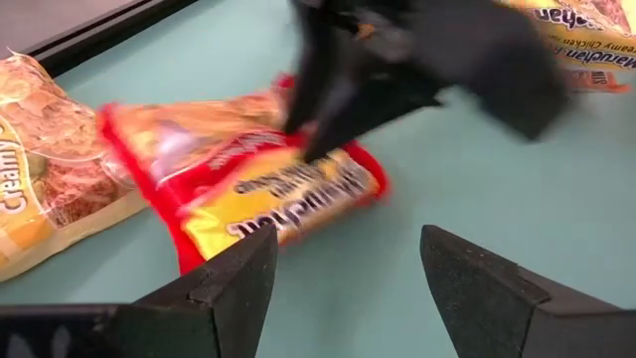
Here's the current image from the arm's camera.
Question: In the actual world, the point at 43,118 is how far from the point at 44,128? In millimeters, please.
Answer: 7 millimeters.

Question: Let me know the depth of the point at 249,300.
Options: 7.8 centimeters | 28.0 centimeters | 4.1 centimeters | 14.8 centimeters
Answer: 7.8 centimeters

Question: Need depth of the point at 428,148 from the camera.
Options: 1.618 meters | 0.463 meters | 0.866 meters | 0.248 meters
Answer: 0.248 meters

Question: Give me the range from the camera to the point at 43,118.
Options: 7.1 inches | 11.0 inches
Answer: 7.1 inches

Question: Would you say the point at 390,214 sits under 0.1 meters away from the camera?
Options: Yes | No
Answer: No

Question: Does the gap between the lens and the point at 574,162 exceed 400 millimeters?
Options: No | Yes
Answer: No

